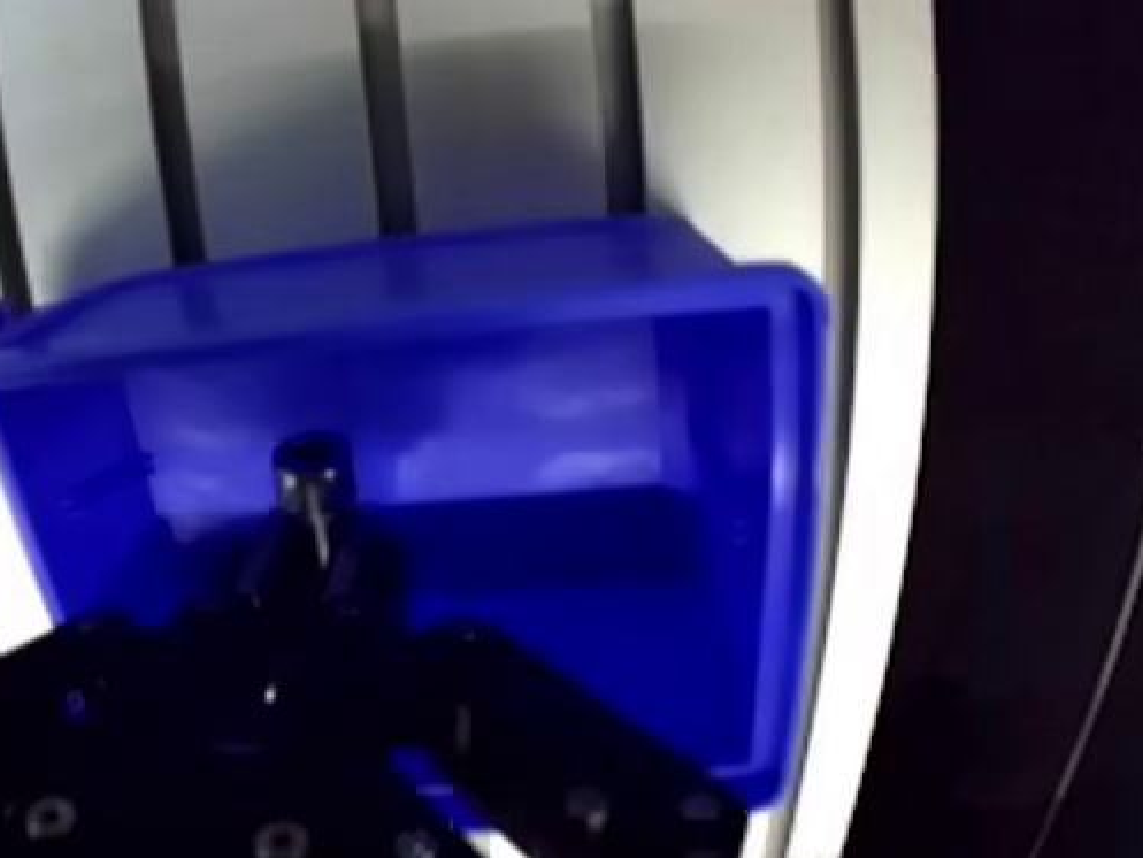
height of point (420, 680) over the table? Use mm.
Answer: 92
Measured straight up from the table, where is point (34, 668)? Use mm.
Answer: 102
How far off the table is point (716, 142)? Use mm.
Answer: 0
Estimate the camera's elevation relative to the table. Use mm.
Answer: 193
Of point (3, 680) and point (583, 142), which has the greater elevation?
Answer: point (3, 680)
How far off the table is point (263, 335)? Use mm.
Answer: 69
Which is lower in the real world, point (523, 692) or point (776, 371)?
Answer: point (776, 371)
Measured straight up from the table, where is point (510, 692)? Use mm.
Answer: 100
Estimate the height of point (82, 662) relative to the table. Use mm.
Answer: 98
